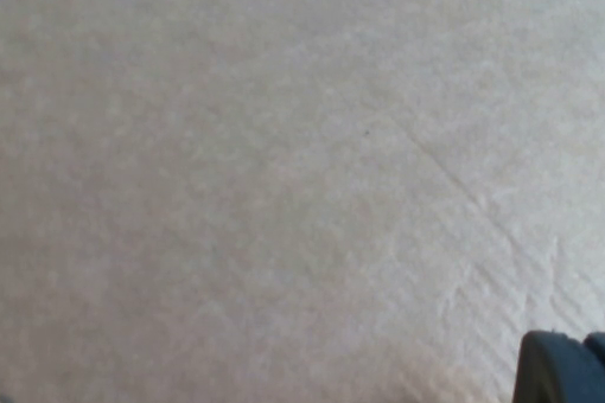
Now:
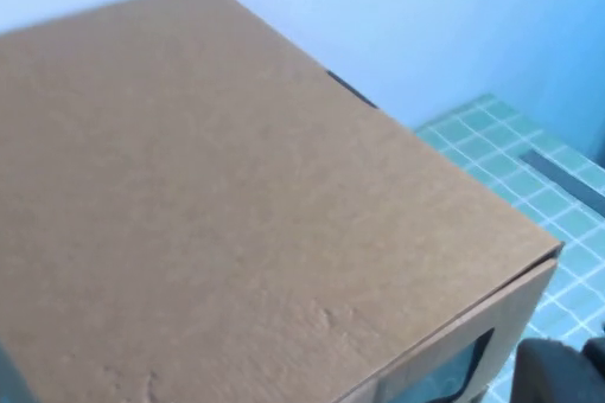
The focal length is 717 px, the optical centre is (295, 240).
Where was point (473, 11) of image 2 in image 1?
out of view
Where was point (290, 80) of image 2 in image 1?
out of view
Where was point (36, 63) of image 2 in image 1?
out of view
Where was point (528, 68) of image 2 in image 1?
out of view
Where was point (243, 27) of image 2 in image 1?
out of view
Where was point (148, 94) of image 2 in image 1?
out of view
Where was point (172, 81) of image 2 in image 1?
out of view
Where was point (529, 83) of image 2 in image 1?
out of view
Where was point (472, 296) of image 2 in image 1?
out of view
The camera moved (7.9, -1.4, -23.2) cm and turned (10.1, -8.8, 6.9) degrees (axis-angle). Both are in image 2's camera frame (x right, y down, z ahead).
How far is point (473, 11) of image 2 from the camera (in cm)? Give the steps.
Same point in image 1: out of view, so can't triangulate
Estimated depth ≈ 81.9 cm
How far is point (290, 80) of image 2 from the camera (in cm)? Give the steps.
Same point in image 1: out of view, so can't triangulate
Estimated depth ≈ 45.6 cm
